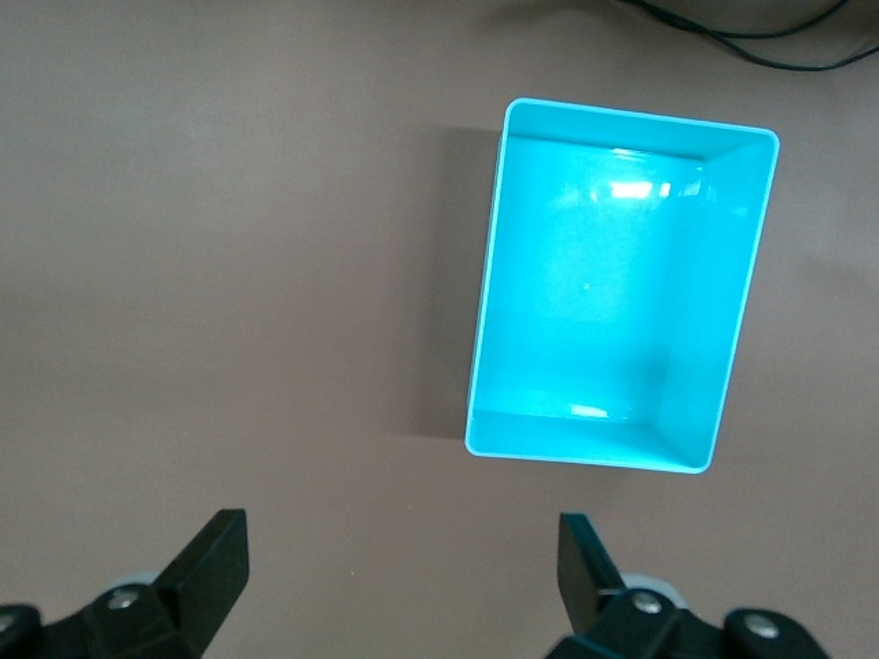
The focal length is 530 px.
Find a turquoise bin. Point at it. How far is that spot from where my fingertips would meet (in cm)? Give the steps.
Where the fingertips would meet: pixel (407, 525), depth ~ 16.4 cm
Turquoise bin: pixel (626, 213), depth ~ 56.4 cm
Ahead = object depth - fingertip depth = 56.4 - 16.4 = 40.0 cm
Right of the fingertips ~ 20.7 cm
Down from the fingertips ~ -18.6 cm
Total distance = sqrt(ahead**2 + right**2 + down**2) = sqrt(40.0**2 + 20.7**2 + (-18.6)**2) = 48.7 cm
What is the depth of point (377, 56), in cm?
52.9
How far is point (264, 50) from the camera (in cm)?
52.4
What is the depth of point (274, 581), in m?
0.63
